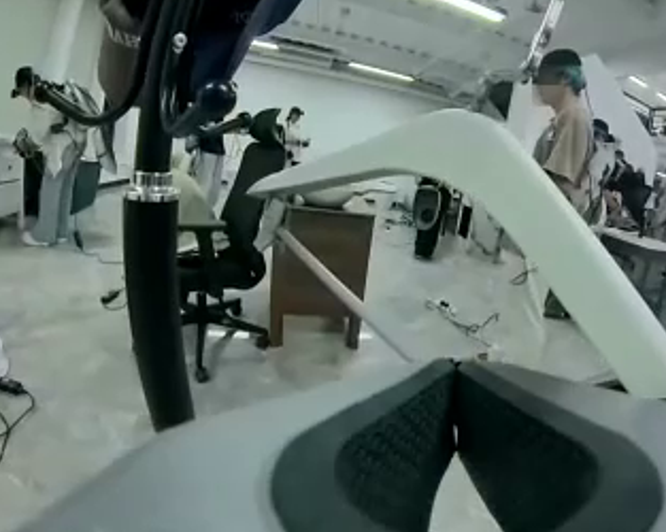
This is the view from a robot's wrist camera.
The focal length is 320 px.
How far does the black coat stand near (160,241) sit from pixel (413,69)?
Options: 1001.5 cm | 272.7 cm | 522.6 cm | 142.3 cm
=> 522.6 cm
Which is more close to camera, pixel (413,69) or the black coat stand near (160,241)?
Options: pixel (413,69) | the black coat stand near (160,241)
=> the black coat stand near (160,241)
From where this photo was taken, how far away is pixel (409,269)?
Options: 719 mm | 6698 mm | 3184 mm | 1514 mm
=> 3184 mm
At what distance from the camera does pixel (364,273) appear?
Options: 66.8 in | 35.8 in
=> 66.8 in
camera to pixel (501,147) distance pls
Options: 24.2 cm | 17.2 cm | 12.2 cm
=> 12.2 cm
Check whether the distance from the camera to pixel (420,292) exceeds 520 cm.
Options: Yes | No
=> No
